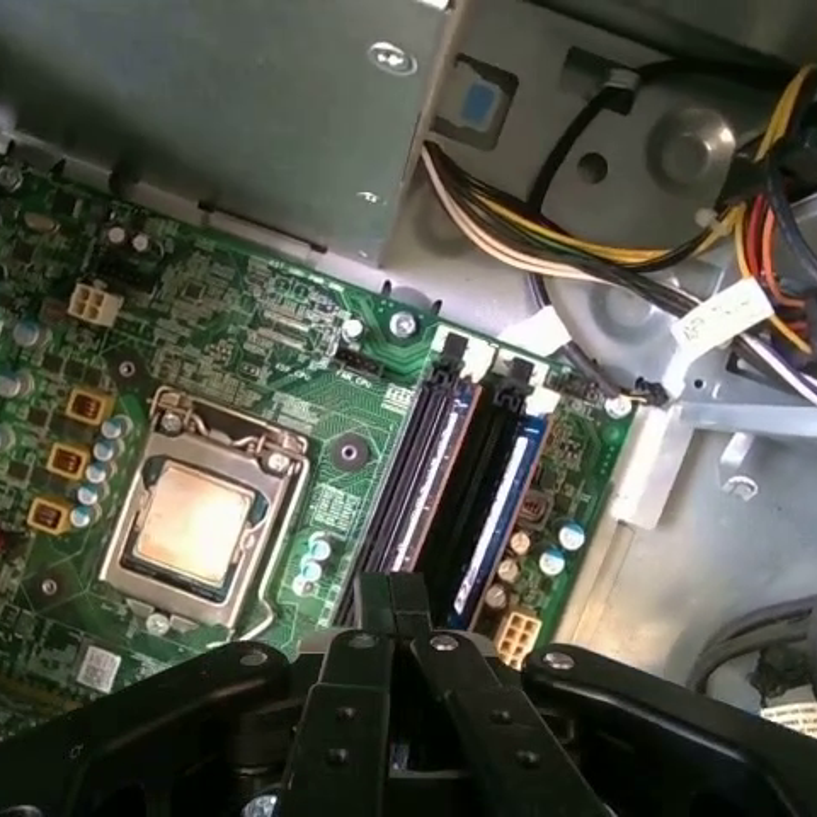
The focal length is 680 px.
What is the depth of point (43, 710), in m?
0.204
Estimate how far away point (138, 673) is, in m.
0.217
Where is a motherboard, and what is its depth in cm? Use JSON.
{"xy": [148, 455], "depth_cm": 21.0}
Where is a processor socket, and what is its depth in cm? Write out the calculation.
Pixel: (220, 477)
Endpoints: (172, 613), (238, 413)
Size in pixels = √((238 - 172)² + (613 - 413)²) = 211 px
Physical size ≈ 6.7 cm
Depth = focal length · physical size / size in pixels = 680 · 6.7 / 211 = 21.6 cm
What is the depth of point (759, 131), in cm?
21.6
